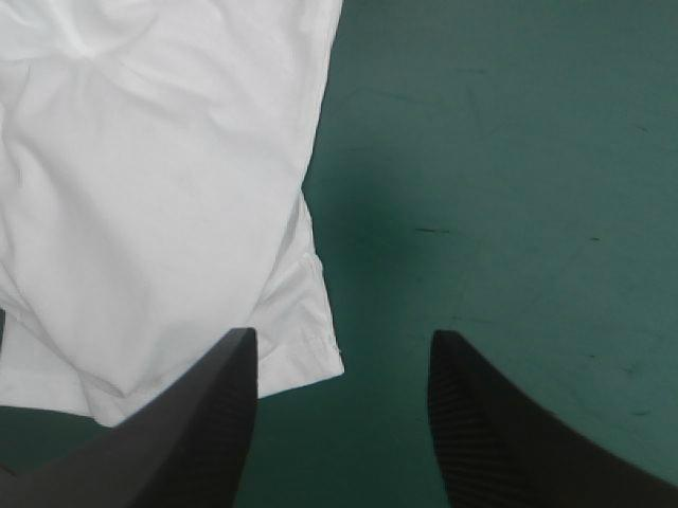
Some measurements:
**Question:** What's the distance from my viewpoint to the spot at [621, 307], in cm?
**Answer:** 25.4 cm

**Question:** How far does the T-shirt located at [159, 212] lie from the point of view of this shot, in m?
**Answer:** 0.242 m

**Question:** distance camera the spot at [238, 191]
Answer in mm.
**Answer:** 251 mm

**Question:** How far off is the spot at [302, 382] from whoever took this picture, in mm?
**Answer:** 260 mm

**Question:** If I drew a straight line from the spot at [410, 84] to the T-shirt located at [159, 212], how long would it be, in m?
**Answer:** 0.131 m

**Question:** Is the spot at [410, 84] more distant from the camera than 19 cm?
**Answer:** Yes

